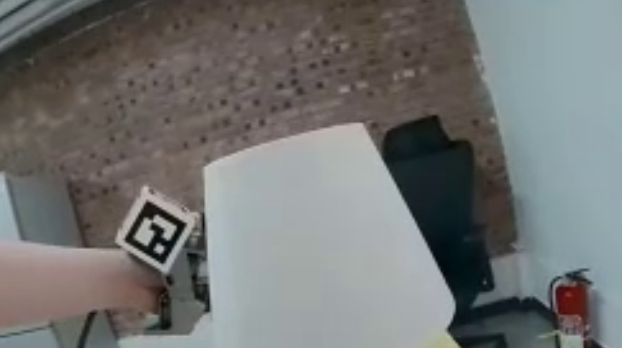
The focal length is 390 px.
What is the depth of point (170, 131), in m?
2.152
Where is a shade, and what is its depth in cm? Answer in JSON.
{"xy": [326, 280], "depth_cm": 25.2}
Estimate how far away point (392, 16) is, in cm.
201.1
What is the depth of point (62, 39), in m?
2.085
